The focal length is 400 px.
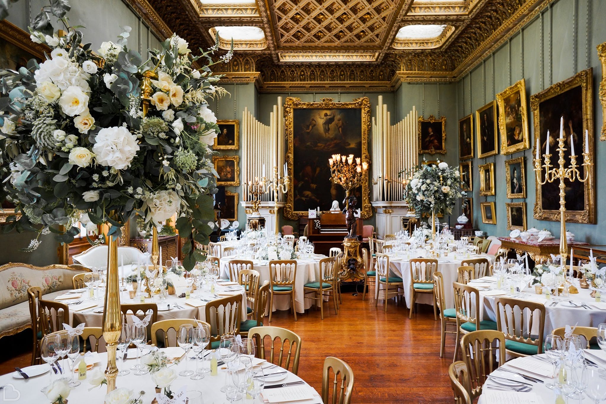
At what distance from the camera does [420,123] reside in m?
11.8

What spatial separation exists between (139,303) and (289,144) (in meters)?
9.74

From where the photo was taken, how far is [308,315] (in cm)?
646

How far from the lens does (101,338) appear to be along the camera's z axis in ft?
11.6

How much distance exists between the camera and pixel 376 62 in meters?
12.5

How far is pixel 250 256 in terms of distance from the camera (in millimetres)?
7066

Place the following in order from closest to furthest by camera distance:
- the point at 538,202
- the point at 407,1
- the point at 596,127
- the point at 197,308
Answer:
the point at 197,308 → the point at 596,127 → the point at 538,202 → the point at 407,1

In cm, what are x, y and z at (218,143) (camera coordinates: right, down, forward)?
(-253, -176, 1201)

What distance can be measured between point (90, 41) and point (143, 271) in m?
4.22

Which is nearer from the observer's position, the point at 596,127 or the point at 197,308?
the point at 197,308

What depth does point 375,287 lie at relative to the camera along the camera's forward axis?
8.40 metres

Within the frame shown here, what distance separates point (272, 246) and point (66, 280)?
3233mm

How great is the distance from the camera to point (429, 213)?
8062mm

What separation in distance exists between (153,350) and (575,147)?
22.6 feet

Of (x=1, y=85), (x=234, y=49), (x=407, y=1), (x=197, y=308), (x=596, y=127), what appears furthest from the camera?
(x=234, y=49)

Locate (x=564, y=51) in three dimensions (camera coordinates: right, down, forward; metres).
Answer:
(4.41, -2.55, 6.77)

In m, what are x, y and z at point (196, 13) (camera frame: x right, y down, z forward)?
(-2.44, -4.32, 9.20)

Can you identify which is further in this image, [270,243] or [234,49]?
[234,49]

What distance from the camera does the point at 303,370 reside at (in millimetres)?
4242

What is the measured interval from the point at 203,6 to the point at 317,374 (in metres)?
8.63

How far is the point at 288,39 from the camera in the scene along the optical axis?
11227 mm

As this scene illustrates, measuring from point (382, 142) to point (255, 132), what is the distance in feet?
12.4

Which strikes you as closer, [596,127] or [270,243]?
[596,127]
